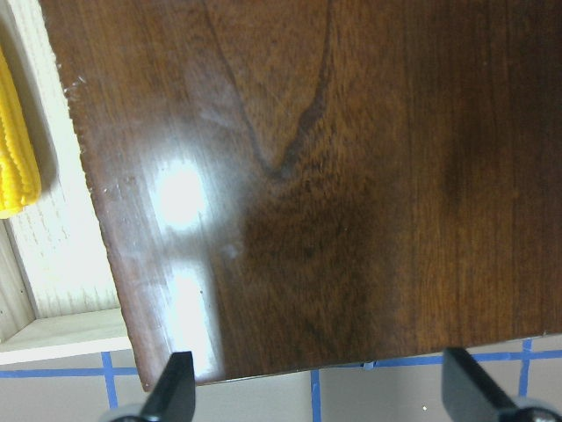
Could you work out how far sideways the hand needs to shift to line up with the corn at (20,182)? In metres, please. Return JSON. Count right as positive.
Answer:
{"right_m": -0.200}
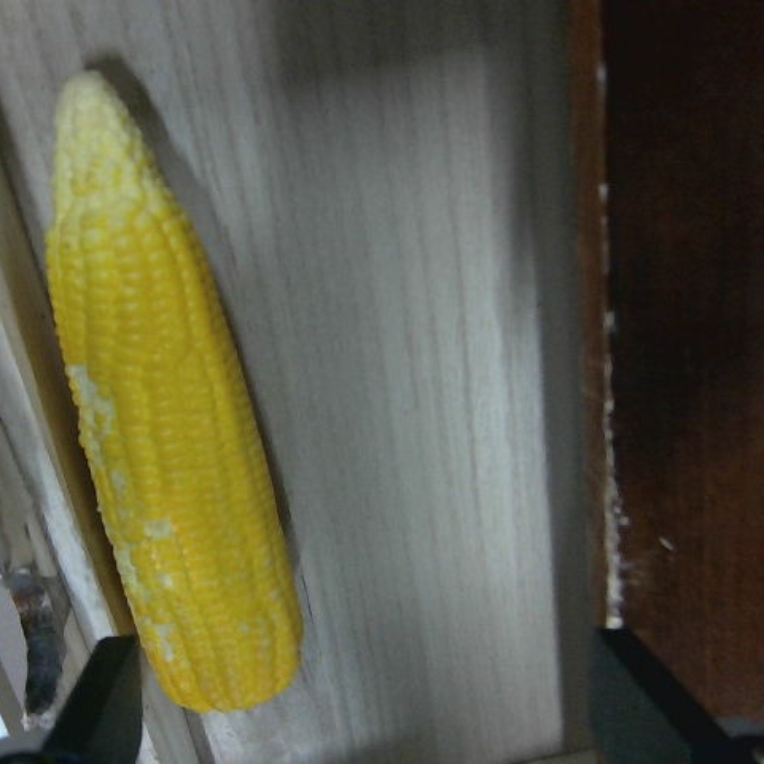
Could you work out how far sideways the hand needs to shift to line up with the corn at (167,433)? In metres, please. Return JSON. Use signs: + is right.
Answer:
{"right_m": -0.046}
